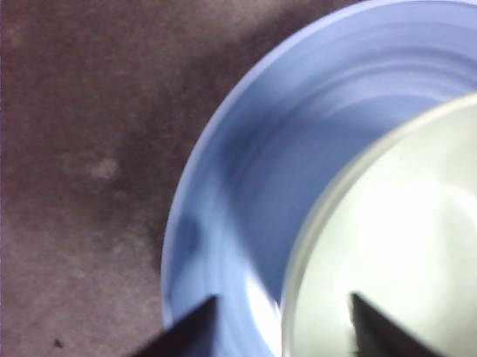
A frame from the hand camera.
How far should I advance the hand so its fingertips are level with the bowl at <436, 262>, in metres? approximately 0.044 metres
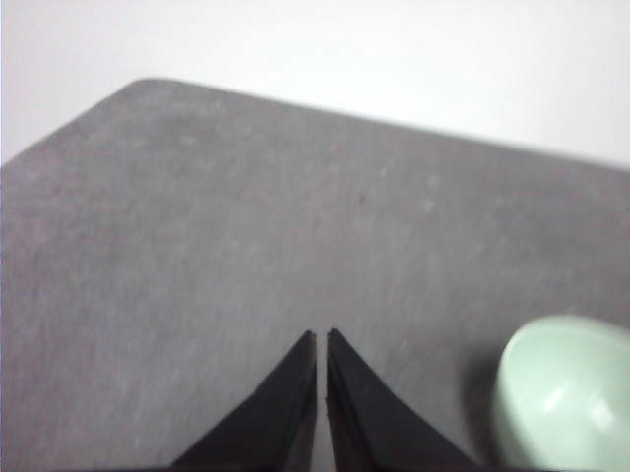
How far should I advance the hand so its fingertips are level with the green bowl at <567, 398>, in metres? approximately 0.134 metres
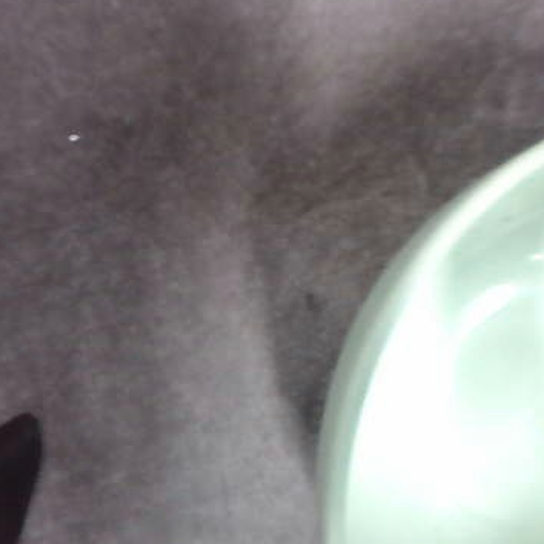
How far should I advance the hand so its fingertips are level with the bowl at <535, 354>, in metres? approximately 0.050 metres
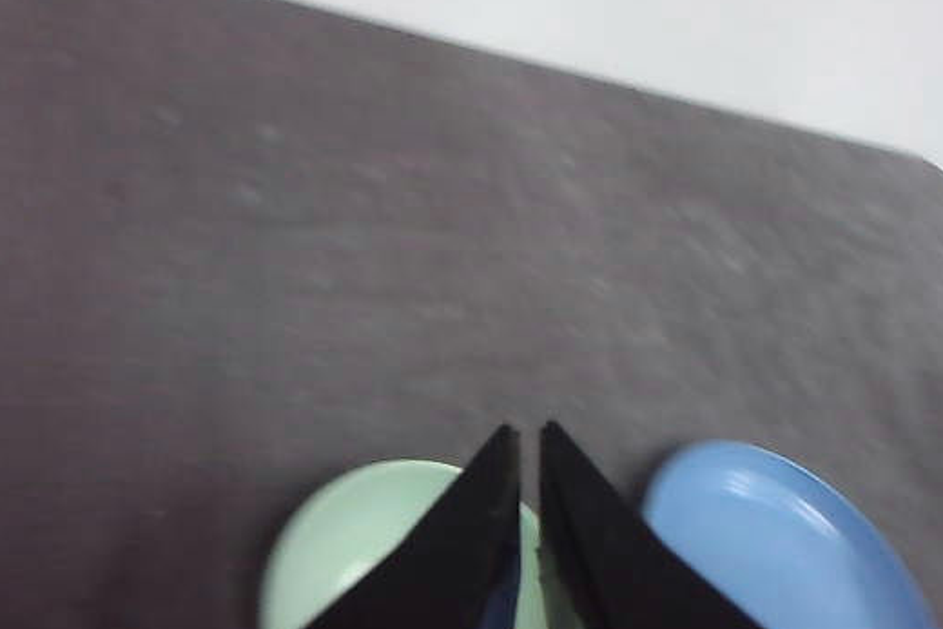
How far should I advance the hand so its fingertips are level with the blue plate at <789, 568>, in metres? approximately 0.303 metres
